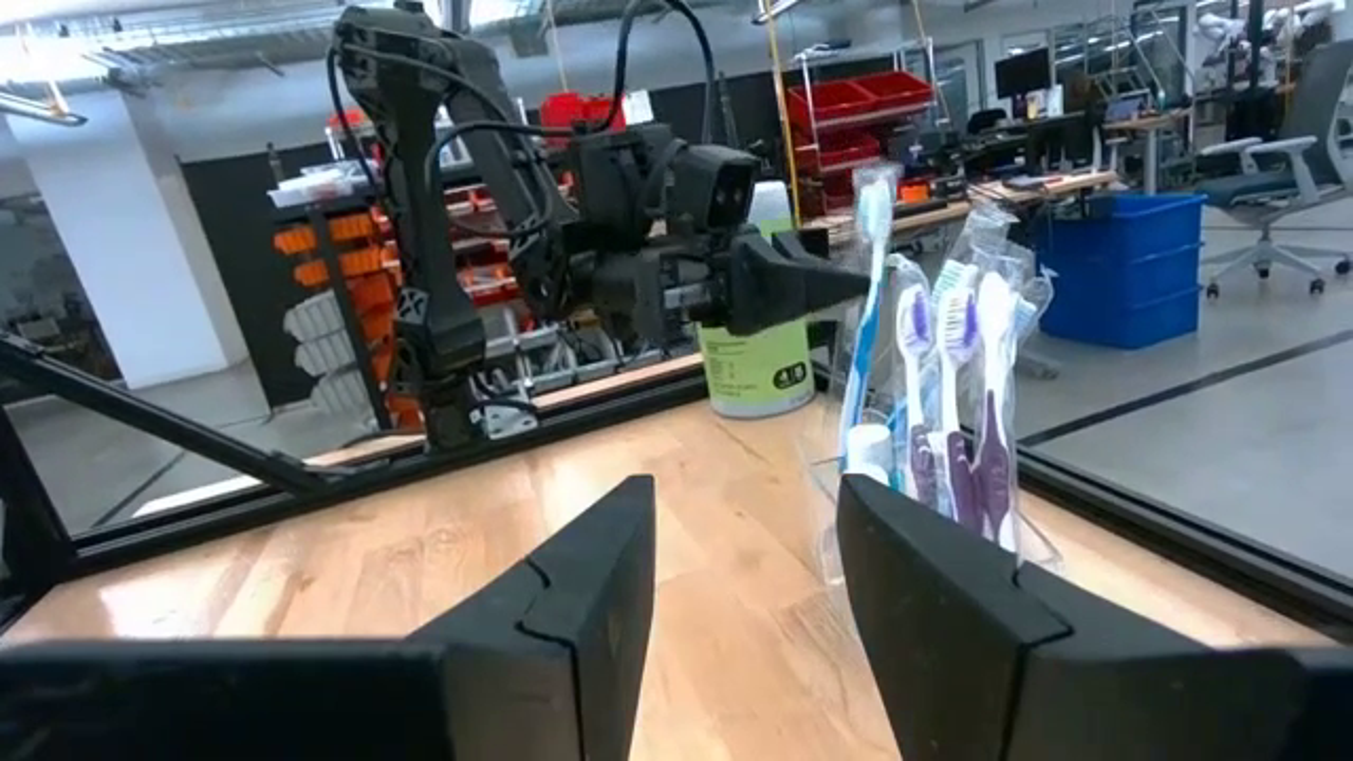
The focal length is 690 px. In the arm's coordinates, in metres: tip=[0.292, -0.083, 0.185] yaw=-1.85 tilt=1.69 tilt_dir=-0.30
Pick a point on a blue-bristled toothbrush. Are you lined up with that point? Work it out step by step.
Blue-bristled toothbrush: pixel (960, 339)
Going straight down, the gripper lands: below the picture
Error right in the picture ~ 0.095 m
Error up in the picture ~ 0.158 m
Picture right, in the arm's axes = (cos(yaw), sin(yaw)) = (cos(-1.85), sin(-1.85)) = (-0.276, -0.961)
Picture up, in the arm's axes = (-sin(yaw), cos(yaw)) = (0.961, -0.276)
Move = error right * picture right + error up * picture up = 0.095 * (-0.276, -0.961) + 0.158 * (0.961, -0.276) = (0.126, -0.135) m
Target = tip + move = (0.292, -0.083) + (0.126, -0.135) = (0.418, -0.218) m
Length of the move = sqrt(0.126**2 + (-0.135)**2) = 0.185 m
Lined up (within 0.02 m)? 0.185 >= 0.02, so no
